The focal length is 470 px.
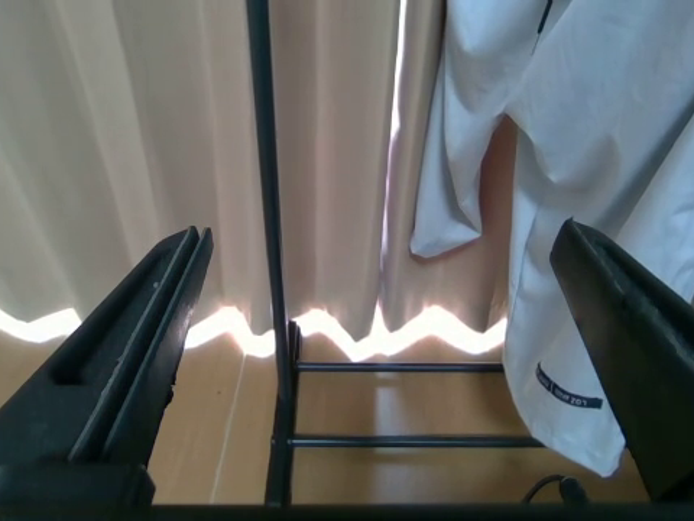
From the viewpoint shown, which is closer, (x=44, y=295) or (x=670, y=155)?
(x=670, y=155)

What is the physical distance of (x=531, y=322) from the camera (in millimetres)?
625

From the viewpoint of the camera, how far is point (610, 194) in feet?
1.45

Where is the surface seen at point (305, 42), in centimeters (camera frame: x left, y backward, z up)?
(5.9, -66.0, 30.6)

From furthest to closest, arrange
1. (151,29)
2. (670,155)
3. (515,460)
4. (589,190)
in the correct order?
(515,460), (151,29), (589,190), (670,155)

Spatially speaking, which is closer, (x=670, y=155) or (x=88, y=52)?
(x=670, y=155)

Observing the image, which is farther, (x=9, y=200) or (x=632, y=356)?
(x=9, y=200)

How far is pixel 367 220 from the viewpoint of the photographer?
85.8cm

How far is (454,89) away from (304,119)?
0.23 m

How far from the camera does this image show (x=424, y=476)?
79.0 centimetres

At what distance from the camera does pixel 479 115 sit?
2.018 ft

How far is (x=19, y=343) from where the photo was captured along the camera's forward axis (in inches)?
39.47

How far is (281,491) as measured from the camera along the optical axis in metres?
0.74

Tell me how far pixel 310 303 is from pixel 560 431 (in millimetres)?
539

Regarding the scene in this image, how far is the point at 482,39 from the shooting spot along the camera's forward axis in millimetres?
547

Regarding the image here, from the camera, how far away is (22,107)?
2.356ft

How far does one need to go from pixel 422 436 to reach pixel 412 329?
0.23m

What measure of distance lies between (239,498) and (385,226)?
1.727 feet

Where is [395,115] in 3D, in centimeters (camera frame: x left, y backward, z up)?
(-7.5, -74.7, 23.0)

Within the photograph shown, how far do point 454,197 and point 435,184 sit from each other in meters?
0.04

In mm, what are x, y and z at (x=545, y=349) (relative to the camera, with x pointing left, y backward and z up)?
(-238, -568, -107)

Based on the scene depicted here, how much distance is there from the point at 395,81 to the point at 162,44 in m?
0.34

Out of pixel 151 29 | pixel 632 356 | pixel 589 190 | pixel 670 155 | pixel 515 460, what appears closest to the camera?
pixel 632 356
